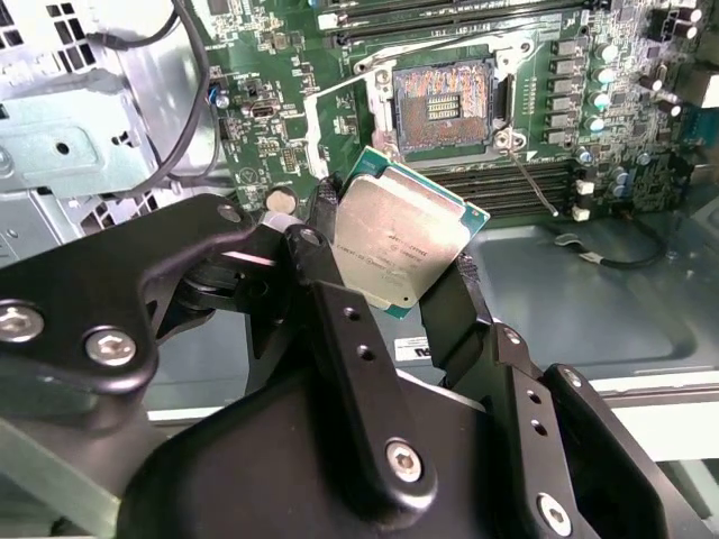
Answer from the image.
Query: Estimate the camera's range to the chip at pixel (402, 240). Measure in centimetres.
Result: 14.4 centimeters
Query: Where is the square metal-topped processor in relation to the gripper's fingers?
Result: Held between the fingers
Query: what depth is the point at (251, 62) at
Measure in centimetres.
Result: 26.0 centimeters
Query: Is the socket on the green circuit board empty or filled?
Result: Empty
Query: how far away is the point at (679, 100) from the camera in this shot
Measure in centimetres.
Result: 26.1 centimeters
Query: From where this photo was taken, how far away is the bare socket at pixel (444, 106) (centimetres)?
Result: 27.0 centimeters
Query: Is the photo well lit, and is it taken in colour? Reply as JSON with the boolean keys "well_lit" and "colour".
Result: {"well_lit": true, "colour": true}
